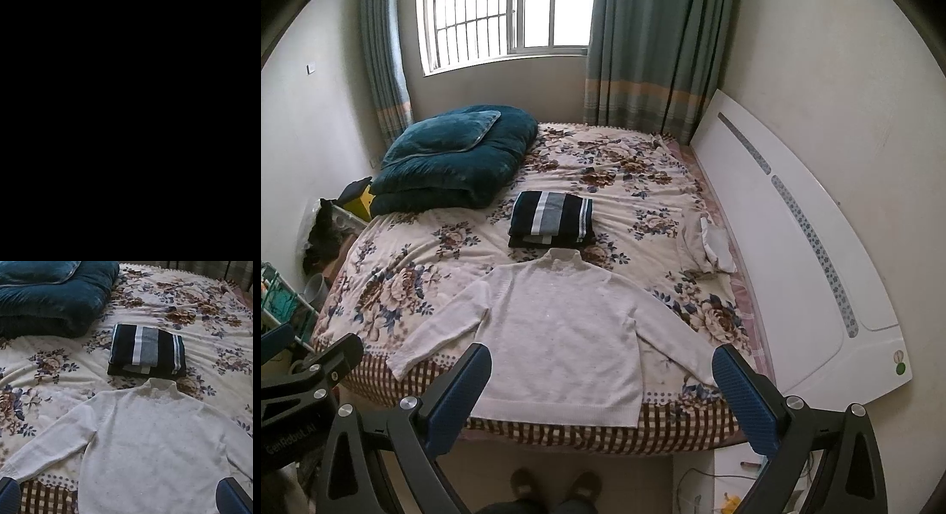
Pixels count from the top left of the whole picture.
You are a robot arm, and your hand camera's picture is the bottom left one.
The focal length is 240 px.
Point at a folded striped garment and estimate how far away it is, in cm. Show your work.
Position in the image: (146, 349)
Endpoints: (110, 348), (185, 354)
Apparent span = √((185 − 110)² + (354 − 348)²) = 75 px
Physical span ≈ 30.1 cm
Depth = focal length × physical span / apparent span = 240 × 30.1 / 75 = 96.3 cm
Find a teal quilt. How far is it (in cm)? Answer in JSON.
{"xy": [38, 297], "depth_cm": 93.8}
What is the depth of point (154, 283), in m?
1.34
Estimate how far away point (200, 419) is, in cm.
81.8
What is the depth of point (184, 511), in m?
0.63
